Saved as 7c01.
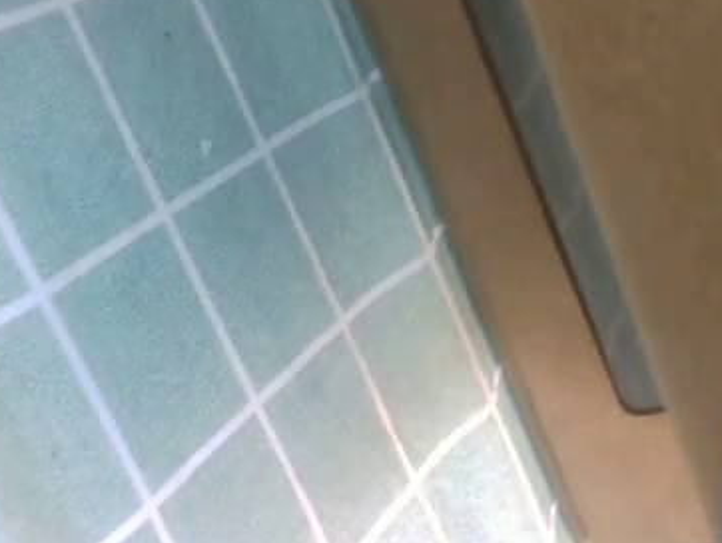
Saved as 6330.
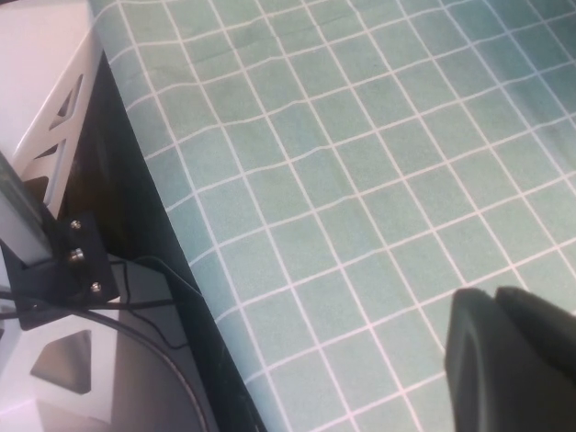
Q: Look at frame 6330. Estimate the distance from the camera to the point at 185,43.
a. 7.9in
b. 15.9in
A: b
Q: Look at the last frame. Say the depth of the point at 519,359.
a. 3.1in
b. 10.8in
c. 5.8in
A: a
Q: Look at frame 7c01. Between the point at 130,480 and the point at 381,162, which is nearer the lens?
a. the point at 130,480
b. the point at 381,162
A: a
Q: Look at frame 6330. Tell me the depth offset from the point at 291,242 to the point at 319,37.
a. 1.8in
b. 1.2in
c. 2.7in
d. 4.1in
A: c
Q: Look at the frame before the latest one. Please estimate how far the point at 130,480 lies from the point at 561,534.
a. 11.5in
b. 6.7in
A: b
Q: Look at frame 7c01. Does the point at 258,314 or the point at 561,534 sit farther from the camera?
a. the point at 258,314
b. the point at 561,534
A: b
